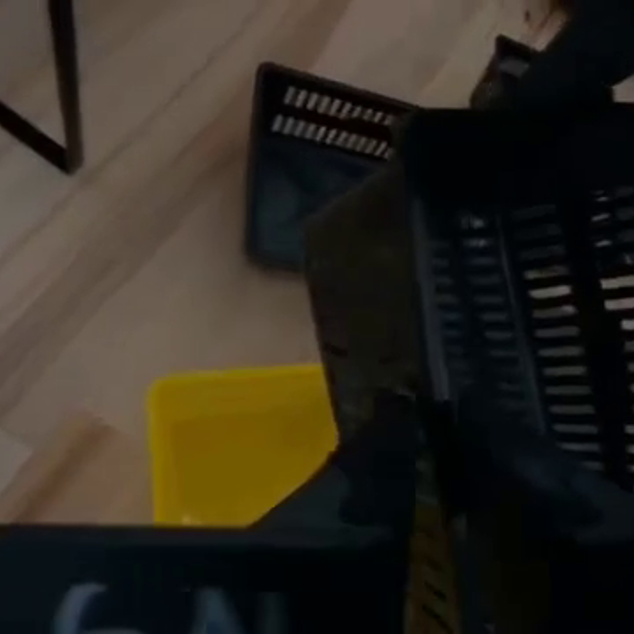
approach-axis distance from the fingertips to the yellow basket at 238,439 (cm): 17
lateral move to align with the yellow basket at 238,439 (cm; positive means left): +9
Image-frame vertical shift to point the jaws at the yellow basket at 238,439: down
